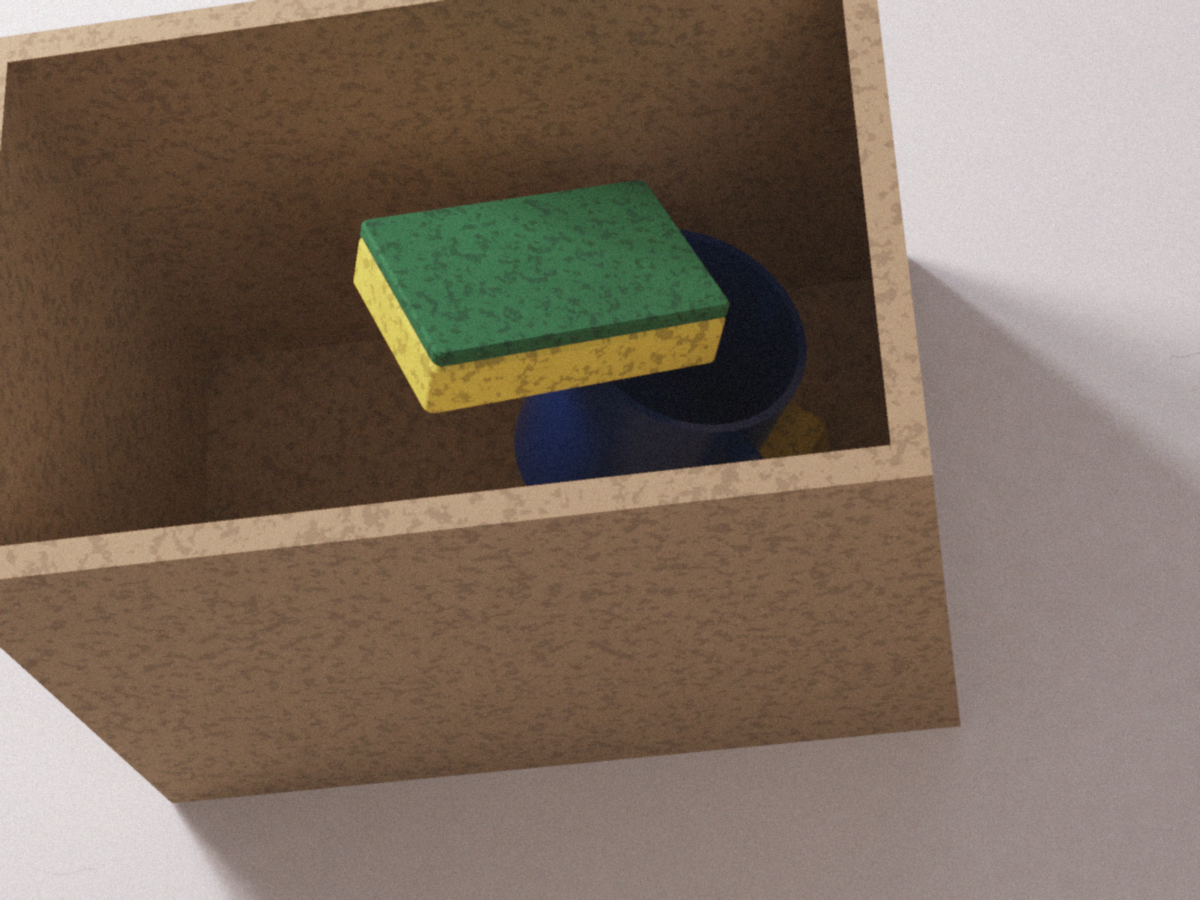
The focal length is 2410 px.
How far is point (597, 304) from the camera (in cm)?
76.4
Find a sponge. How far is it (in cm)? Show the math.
Pixel: (537, 294)
Endpoints: (376, 320), (700, 262)
Size in pixels = √((700 − 376)² + (320 − 262)²) = 329 px
Actual size ≈ 10.8 cm
Depth = focal length × actual size ÷ size in pixels = 2410 × 10.8 ÷ 329 = 79.1 cm
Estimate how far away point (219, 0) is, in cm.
108.5
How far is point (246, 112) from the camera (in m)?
0.840
